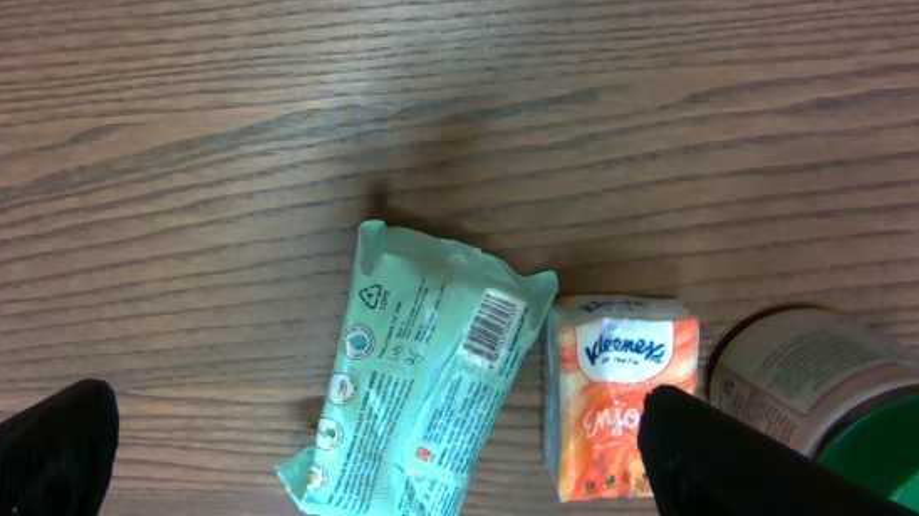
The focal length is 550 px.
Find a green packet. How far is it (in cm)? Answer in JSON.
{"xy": [445, 312], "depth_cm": 20.4}
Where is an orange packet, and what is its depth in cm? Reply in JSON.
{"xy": [624, 339], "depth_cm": 19.5}
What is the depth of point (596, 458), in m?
0.20
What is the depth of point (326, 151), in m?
0.21
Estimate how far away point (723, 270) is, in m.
0.21
